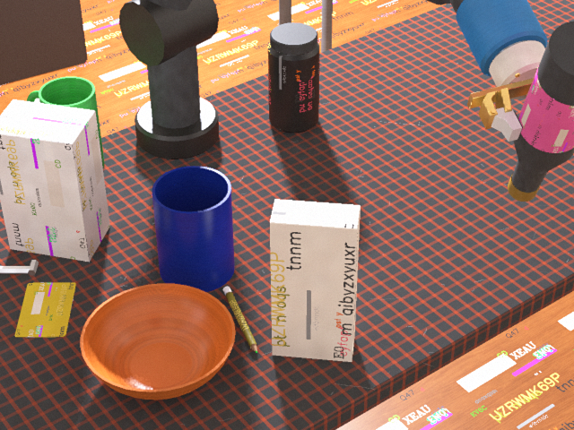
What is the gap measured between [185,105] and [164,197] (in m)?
0.215

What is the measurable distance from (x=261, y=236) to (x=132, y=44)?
28.7 cm

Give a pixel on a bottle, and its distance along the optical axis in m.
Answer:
(546, 117), 1.003 m

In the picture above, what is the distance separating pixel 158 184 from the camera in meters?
1.245

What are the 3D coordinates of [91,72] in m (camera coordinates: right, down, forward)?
(-0.515, -0.376, 3.017)

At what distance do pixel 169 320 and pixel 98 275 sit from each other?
0.413 ft

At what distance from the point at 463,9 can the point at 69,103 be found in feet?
1.822

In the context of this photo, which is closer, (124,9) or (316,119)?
(124,9)

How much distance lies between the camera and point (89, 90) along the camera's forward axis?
141.3 cm

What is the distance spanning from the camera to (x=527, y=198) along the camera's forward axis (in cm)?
114.6

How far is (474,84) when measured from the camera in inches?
63.25

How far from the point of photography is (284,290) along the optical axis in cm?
113.4

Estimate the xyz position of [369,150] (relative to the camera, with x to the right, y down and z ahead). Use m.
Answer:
(0.107, -0.084, 1.483)

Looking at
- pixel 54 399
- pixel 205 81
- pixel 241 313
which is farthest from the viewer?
pixel 205 81

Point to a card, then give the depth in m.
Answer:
[46,310], 1.247 m

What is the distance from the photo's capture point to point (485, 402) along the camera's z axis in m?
2.099

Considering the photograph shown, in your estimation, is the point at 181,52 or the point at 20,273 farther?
the point at 181,52

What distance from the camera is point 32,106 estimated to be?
126.7 centimetres

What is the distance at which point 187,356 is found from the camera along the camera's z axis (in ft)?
3.890
